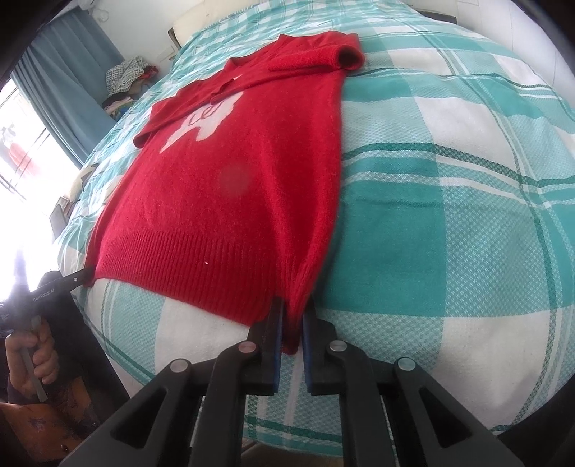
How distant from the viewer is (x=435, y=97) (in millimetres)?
123

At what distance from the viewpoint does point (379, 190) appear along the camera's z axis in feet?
0.357

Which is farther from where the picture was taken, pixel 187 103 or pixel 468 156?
pixel 187 103

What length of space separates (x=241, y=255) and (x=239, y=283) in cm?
1.6

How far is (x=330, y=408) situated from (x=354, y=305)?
5.4 centimetres

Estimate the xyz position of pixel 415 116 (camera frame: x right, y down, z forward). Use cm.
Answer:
(9.1, -9.4, 12.0)

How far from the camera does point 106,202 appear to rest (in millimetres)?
274

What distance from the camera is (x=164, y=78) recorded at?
1.026 m

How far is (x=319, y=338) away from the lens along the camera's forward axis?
84 millimetres

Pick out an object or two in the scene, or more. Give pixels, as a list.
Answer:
- blue curtain [72, 83]

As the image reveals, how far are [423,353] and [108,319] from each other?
24.1cm

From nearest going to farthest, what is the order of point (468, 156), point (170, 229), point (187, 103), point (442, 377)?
point (442, 377)
point (468, 156)
point (170, 229)
point (187, 103)

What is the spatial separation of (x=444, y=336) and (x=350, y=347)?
0.045 m

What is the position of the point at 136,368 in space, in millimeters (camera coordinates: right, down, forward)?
(-121, 95, 124)

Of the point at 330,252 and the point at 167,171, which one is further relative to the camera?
the point at 167,171

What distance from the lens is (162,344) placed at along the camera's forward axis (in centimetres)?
12.3

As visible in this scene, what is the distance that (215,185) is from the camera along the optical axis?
0.155 metres

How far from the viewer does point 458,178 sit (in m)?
0.093
